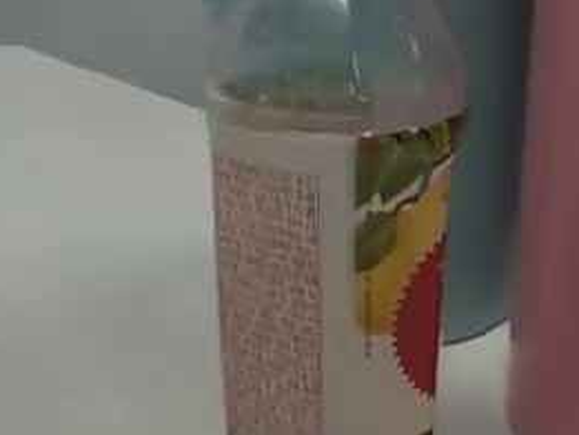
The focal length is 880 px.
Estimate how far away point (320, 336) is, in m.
0.215
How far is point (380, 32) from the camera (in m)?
0.197
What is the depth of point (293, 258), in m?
0.210
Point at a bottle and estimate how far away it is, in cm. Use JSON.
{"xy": [336, 114], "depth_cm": 19.5}
